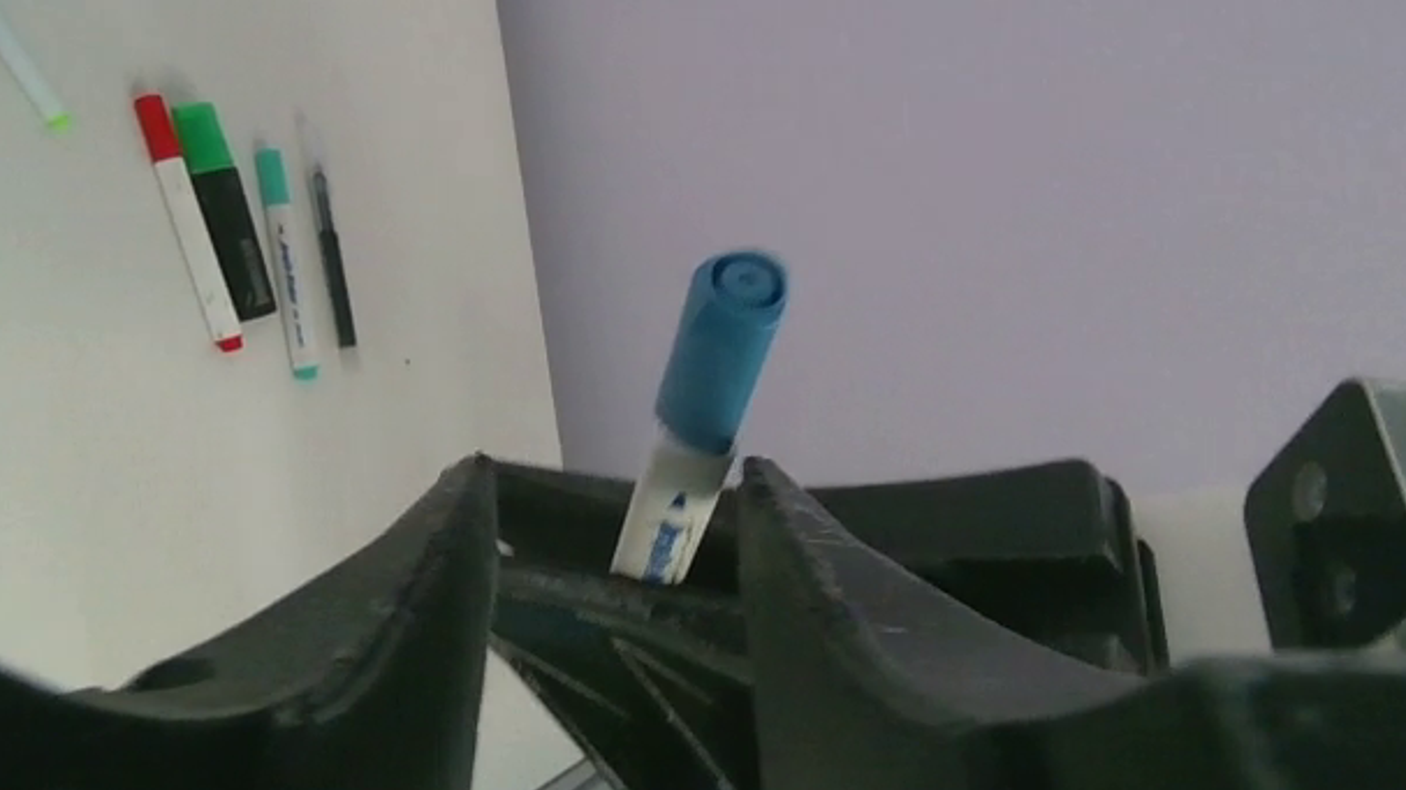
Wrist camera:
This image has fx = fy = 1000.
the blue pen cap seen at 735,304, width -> 0.4 inches
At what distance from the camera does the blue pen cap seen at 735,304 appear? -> 4.7 inches
